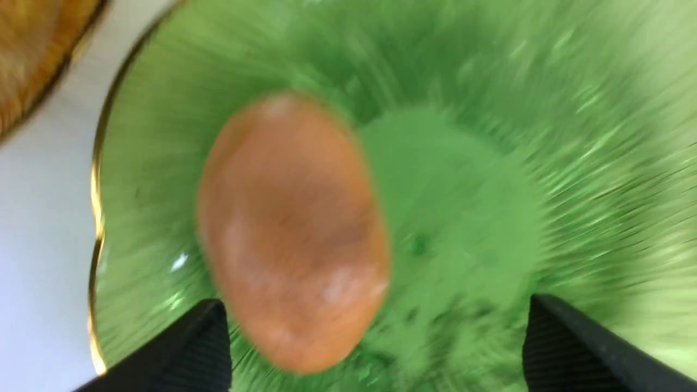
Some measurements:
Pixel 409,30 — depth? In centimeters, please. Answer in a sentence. Pixel 409,30 appears at a camera distance of 18.4cm.
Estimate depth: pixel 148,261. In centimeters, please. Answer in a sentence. Looking through the camera, pixel 148,261 is about 18.2cm away.
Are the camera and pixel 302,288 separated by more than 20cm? No
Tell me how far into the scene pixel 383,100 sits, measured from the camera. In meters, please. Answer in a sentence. The range from the camera to pixel 383,100 is 0.195m.
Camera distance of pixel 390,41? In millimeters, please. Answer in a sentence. In this image, the depth of pixel 390,41 is roughly 184mm.
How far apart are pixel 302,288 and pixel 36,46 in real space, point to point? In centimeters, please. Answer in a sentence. The segment joining pixel 302,288 and pixel 36,46 has a length of 13.3cm.
